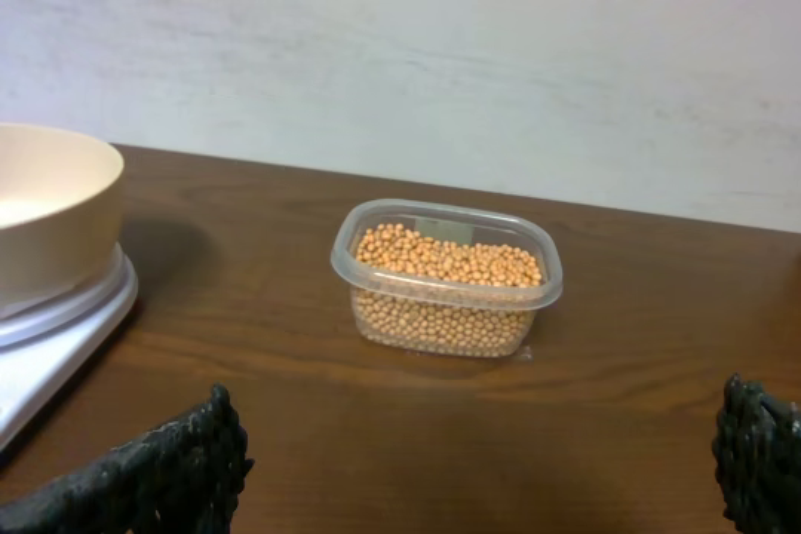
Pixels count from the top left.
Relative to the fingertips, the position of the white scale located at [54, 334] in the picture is higher.
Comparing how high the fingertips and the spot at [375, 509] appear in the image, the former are higher.
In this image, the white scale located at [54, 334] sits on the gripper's left.
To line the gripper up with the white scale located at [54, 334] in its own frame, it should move 24.4cm left and 8.2cm down.
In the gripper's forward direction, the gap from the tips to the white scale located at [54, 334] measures 16.3cm.
